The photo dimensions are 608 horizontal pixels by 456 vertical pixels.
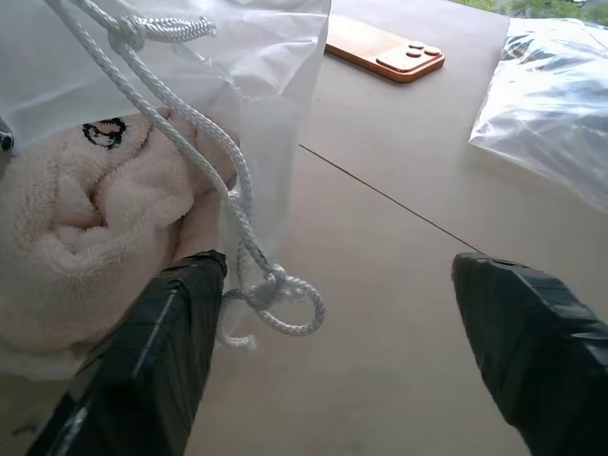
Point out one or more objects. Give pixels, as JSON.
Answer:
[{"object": "cord", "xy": [271, 290]}]

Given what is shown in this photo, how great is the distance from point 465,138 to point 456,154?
2.3 centimetres

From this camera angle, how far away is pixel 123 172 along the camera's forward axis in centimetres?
12.4

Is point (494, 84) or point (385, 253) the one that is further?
point (494, 84)

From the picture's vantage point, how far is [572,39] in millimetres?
302

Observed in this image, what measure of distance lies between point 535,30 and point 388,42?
131 millimetres

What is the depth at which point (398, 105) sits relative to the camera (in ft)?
1.010

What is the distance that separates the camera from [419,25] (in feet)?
1.422

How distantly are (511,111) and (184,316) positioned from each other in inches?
10.78

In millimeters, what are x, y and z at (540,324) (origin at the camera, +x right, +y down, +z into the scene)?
(43, 17, 65)

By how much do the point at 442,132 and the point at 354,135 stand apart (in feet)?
0.219

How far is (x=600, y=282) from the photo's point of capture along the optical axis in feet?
0.618

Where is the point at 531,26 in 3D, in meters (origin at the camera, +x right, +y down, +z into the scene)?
(0.220, -0.190, 0.347)

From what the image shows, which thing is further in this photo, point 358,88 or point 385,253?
point 358,88

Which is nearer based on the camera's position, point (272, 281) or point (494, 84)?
point (272, 281)

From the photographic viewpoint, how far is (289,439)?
0.449ft

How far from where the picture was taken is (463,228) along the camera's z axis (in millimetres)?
214

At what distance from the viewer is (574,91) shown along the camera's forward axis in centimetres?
25.3
